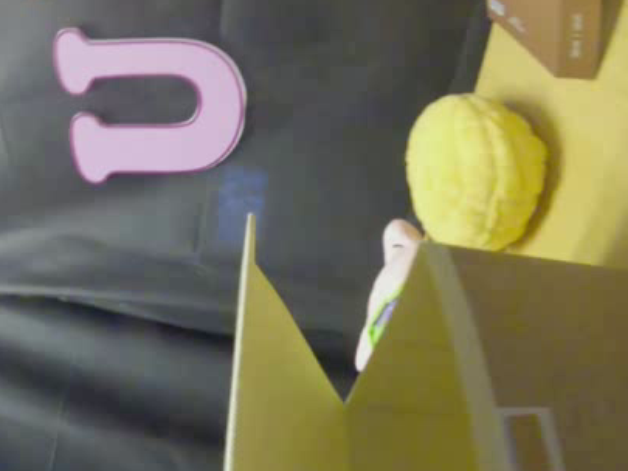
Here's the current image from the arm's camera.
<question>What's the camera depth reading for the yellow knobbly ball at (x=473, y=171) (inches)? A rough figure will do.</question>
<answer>16 inches</answer>
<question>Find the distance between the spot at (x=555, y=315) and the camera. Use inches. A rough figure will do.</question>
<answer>9 inches</answer>
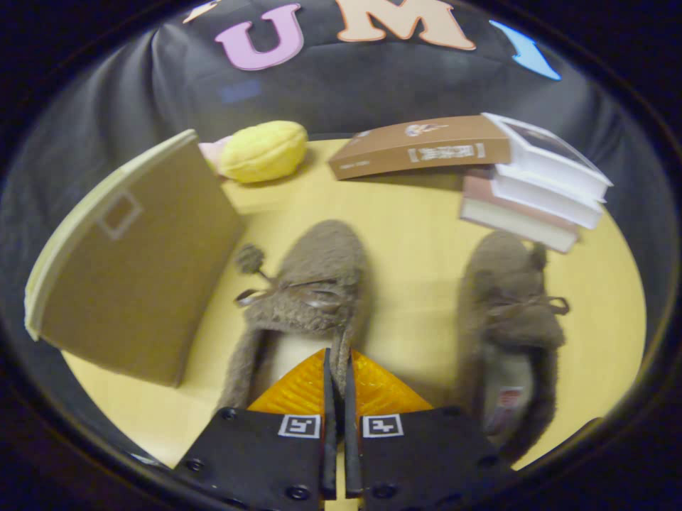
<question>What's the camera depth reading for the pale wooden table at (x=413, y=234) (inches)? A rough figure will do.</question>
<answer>10 inches</answer>
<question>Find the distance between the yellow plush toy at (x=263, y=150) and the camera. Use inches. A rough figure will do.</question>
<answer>13 inches</answer>
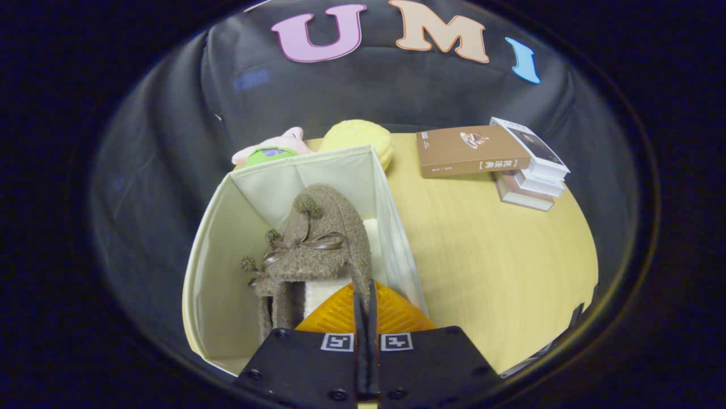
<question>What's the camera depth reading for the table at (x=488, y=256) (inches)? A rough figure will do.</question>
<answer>11 inches</answer>
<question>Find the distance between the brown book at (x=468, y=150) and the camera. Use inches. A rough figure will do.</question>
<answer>14 inches</answer>
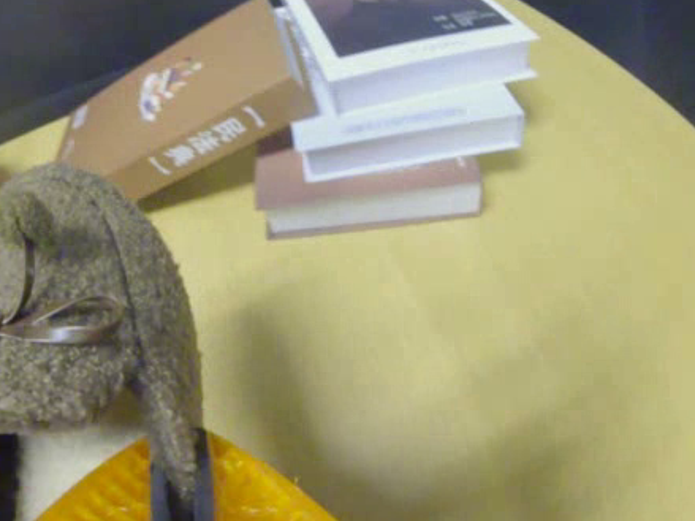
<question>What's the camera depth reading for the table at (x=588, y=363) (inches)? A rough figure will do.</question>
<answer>13 inches</answer>
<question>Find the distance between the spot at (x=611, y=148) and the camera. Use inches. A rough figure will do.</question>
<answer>17 inches</answer>
